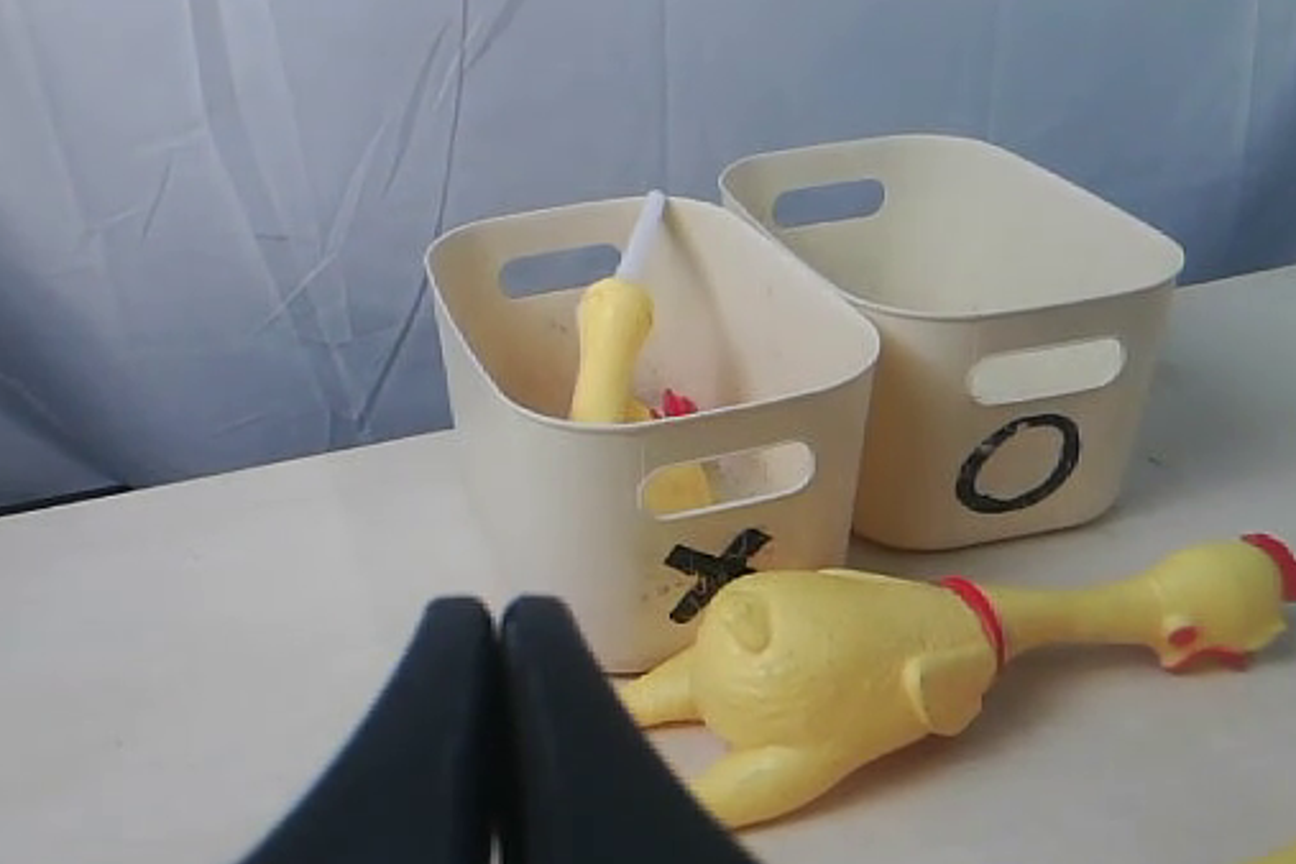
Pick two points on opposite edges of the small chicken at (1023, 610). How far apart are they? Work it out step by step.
Physical size ≈ 26.9 cm
Endpoints: (691, 720), (1257, 534)
Apparent size = √((1257 - 691)² + (720 - 534)²) = 596 px
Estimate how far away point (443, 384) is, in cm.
95.1
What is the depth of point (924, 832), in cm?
50.1
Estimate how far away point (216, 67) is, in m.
0.800
